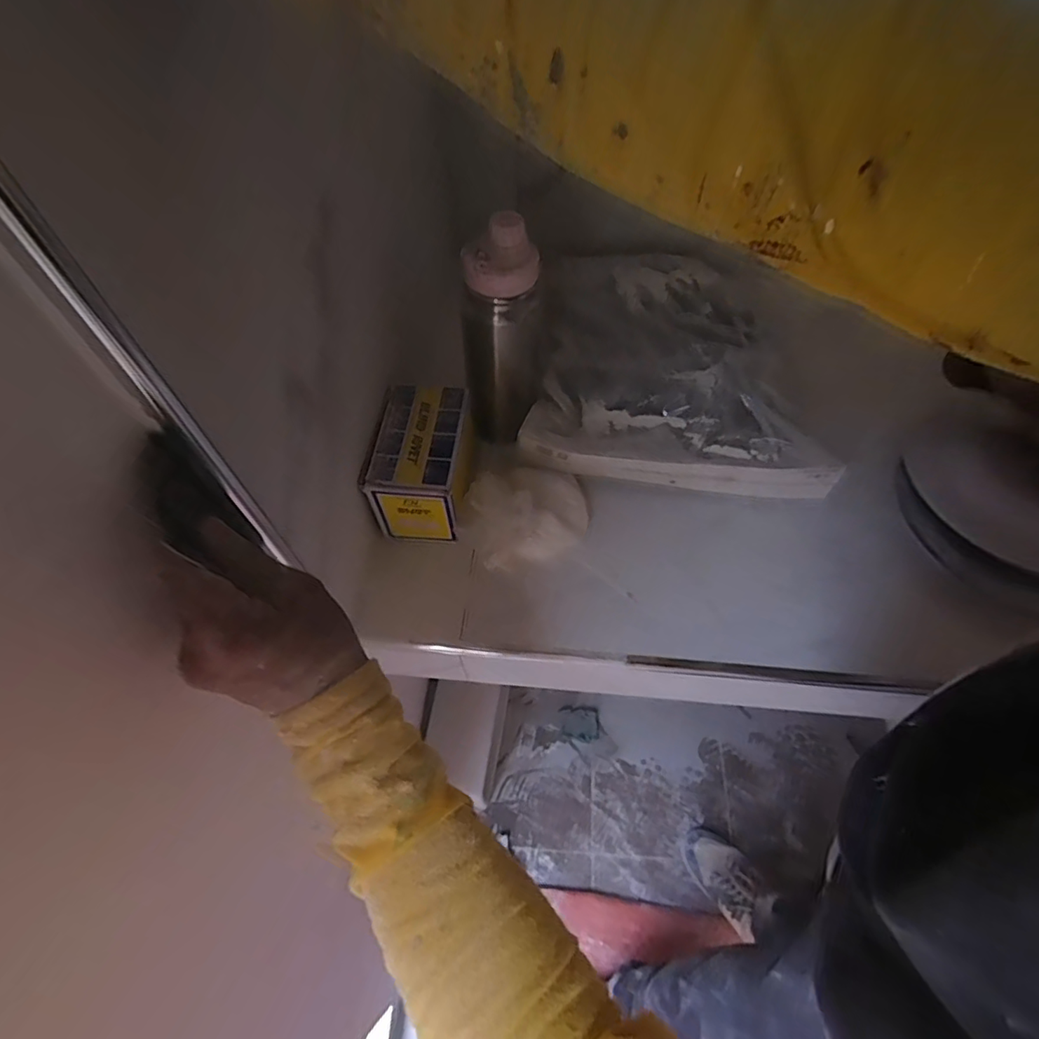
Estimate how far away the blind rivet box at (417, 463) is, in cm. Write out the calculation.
Edge pixels: (437, 387), (399, 539)
Physical size ~ 16.2 cm
Size in the image = sqrt((437 - 399)**2 + (539 - 387)**2) = 157 px
Focal length ~ 530 px
Depth = focal length * physical size / size in the image = 530 * 16.2 / 157 = 54.7 cm
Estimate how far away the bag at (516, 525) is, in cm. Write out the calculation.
Edge pixels: (460, 519), (590, 519)
Physical size ~ 13.1 cm
Size in the image = 590 - 460 = 130 px
Depth = focal length * physical size / size in the image = 530 * 13.1 / 130 = 53.4 cm
